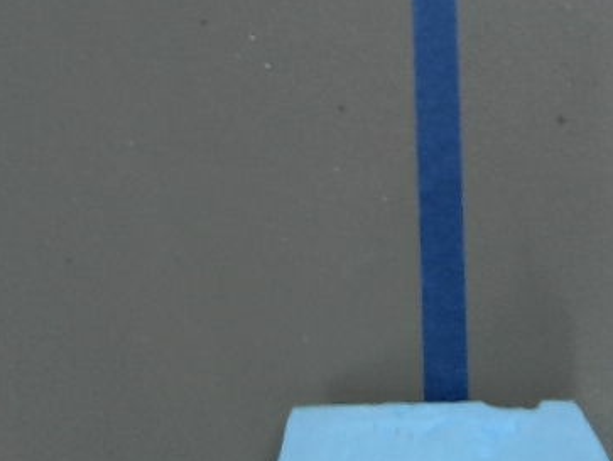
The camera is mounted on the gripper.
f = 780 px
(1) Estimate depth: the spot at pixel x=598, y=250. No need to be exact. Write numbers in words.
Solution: one hundred sixty-nine millimetres
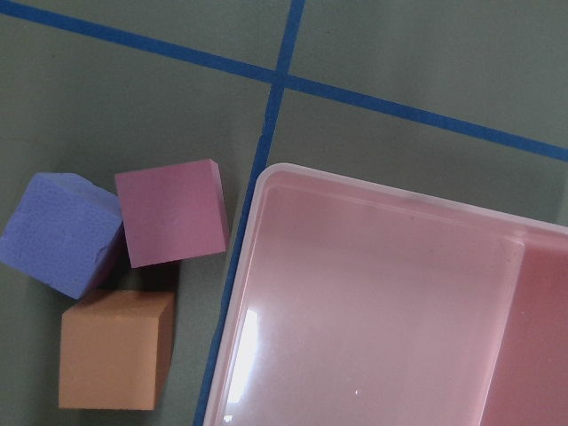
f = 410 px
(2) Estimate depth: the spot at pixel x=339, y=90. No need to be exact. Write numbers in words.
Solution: three hundred thirteen millimetres
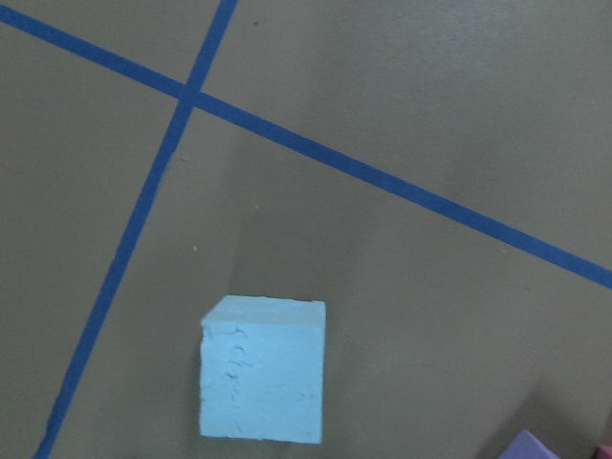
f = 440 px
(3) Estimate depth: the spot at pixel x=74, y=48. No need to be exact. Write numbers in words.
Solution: two hundred fifty-five millimetres
